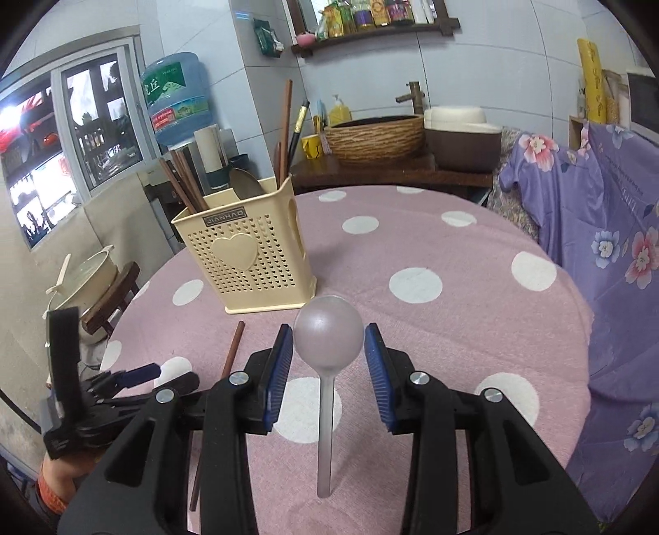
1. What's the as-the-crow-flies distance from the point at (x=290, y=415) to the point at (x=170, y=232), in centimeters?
Estimated: 115 cm.
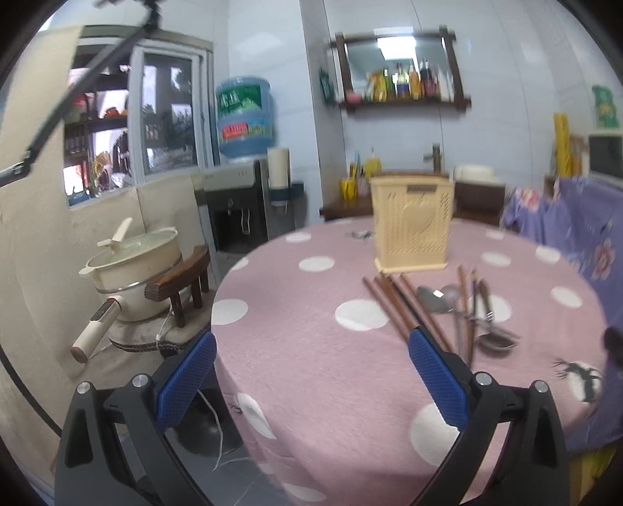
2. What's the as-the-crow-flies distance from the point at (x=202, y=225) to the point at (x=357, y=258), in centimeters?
Estimated: 89 cm.
